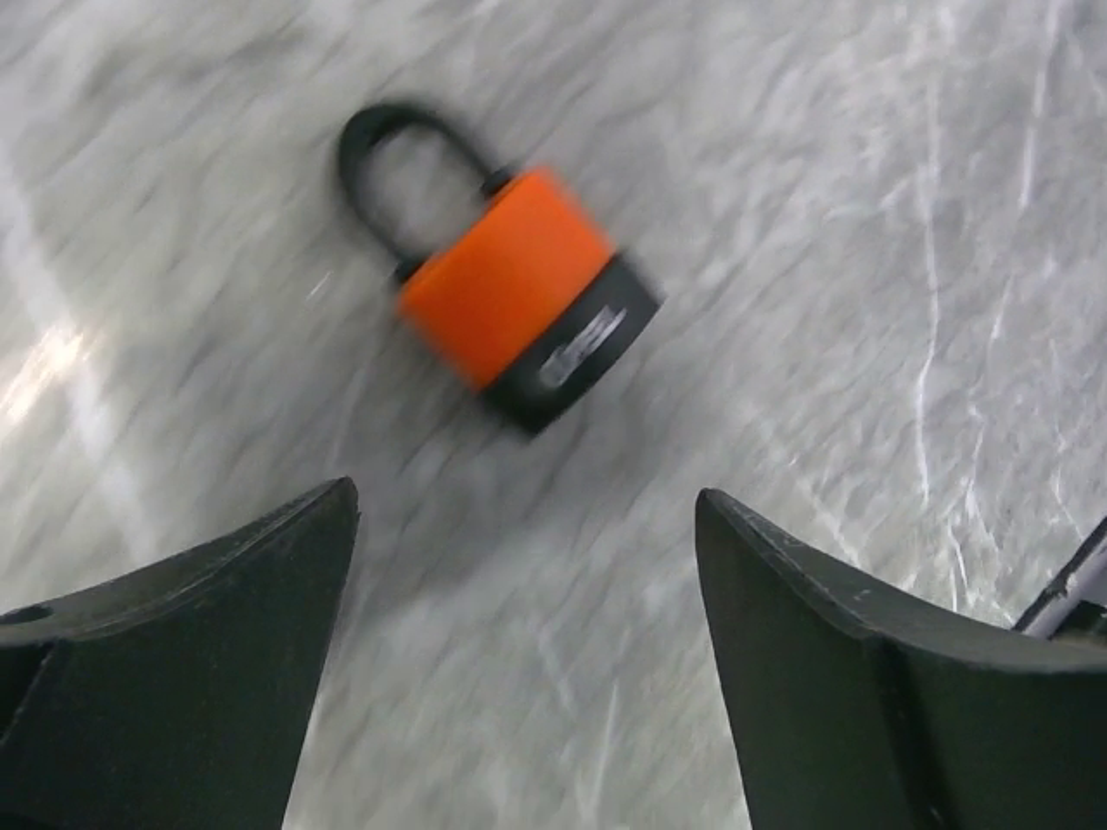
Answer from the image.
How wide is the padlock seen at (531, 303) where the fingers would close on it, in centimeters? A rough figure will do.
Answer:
4 centimeters
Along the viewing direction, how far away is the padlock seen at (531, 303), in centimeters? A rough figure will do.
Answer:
Around 14 centimeters.
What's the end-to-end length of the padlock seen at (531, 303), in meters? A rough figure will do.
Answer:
Maybe 0.07 meters.
